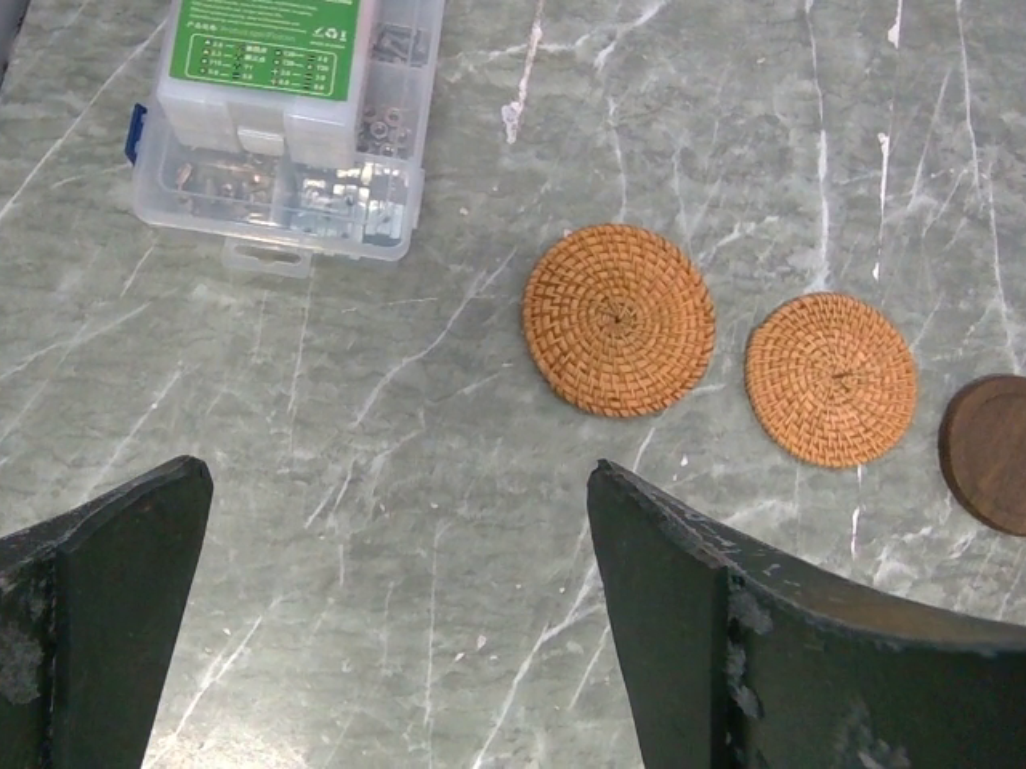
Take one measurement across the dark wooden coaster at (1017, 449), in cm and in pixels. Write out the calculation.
Real size: about 8.9 cm
Edge pixels: (1018, 377), (1018, 534)
Size in the image = 534 - 377 = 157 px
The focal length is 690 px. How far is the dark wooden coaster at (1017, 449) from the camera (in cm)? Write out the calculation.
Distance from the camera = focal length * real size / size in the image = 690 * 8.9 / 157 = 39.1 cm
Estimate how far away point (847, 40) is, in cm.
42.3
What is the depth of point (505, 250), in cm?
38.2
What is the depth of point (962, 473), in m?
0.379
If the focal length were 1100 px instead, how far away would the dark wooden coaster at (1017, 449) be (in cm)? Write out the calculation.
Distance from the camera = focal length * real size / size in the image = 1100 * 8.9 / 157 = 62.4 cm
